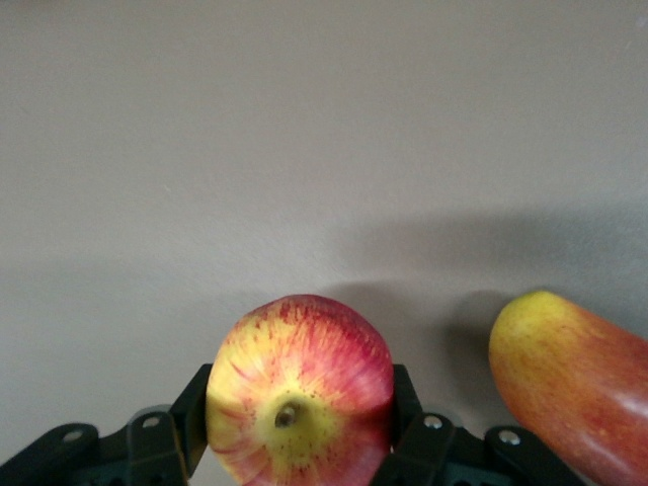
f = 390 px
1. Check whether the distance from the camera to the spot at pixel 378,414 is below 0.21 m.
yes
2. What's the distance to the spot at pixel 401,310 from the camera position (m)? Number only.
0.219
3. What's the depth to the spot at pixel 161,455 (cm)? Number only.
9.2
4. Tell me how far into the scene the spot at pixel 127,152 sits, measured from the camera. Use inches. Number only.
9.8
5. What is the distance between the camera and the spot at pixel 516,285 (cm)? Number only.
20.9
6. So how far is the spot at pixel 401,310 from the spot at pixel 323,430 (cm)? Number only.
10.8
